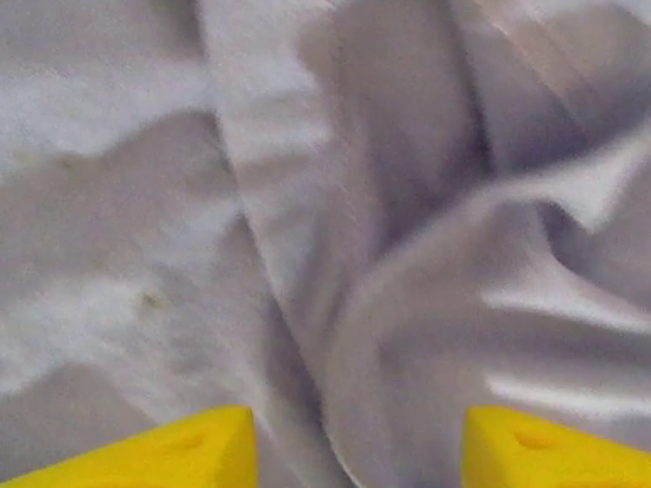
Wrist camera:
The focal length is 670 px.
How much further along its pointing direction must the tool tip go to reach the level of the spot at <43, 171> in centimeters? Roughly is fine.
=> 4
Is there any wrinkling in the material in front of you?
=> Yes, it is wrinkled and folded.
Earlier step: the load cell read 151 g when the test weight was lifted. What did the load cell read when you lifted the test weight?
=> 151 g
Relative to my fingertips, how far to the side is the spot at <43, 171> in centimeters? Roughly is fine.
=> left 6
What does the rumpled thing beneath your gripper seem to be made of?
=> Thin, smooth fabric
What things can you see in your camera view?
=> I can see rumpled pale greyish-lavender cloth, a whitish surface with small stains on the left, and the two yellow tips of my gripper.
